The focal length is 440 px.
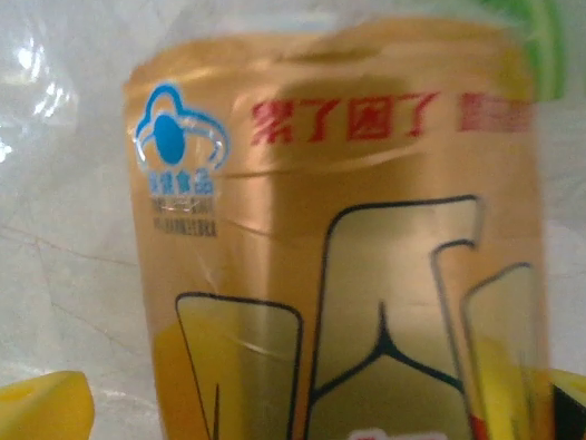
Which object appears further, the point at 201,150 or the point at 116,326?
the point at 116,326

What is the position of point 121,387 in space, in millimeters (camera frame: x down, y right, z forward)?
(47, -48, 121)

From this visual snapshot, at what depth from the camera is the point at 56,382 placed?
0.082 meters

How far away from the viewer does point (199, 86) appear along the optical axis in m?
0.051

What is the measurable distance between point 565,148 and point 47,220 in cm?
13.5

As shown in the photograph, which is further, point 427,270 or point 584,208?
point 584,208

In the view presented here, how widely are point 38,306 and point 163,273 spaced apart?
75 mm

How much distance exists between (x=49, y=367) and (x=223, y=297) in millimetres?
92

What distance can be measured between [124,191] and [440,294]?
0.085 m

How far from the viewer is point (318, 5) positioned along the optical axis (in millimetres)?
104

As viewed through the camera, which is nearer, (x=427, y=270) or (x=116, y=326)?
(x=427, y=270)

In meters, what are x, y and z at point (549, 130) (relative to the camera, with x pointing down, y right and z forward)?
(-0.023, 0.066, 0.113)

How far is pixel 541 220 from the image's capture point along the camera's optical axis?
113 millimetres

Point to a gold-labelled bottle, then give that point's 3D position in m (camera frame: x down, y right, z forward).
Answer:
[332, 215], at (0.000, 0.004, 0.050)

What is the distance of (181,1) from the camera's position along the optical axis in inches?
4.02

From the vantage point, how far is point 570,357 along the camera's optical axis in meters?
0.126

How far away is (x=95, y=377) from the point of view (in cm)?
12.0

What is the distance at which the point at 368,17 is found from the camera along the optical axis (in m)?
0.105
